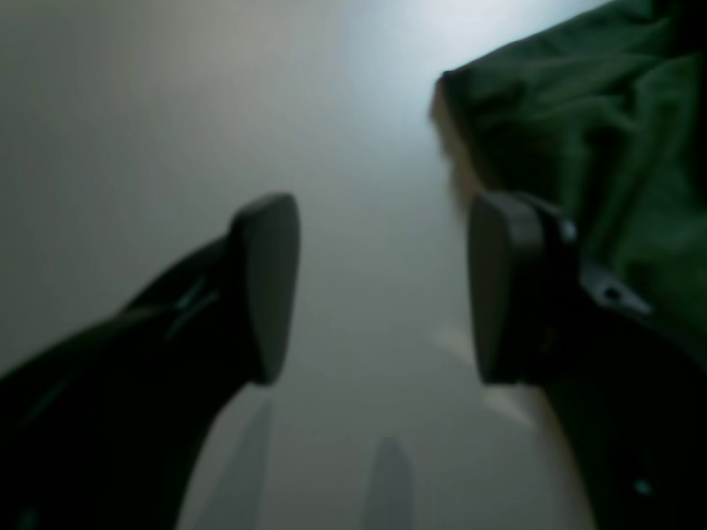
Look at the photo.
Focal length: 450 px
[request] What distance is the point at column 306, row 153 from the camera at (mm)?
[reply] 186 mm.
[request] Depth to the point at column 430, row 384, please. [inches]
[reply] 7.1 in.
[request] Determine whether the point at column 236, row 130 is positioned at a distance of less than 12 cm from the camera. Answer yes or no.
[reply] No.
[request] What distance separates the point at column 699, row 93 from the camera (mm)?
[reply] 261 mm.
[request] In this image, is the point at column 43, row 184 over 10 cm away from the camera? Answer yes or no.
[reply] Yes.
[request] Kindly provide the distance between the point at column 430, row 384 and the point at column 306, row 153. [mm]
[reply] 108 mm.
